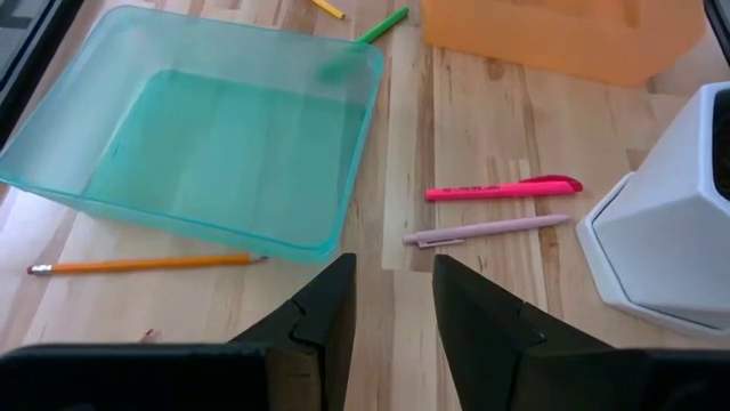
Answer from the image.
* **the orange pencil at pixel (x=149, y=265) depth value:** 11.8 inches.
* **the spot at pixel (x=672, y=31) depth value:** 12.5 inches.
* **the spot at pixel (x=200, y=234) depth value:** 11.6 inches.
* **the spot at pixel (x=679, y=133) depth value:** 8.4 inches.
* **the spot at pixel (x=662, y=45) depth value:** 12.9 inches.
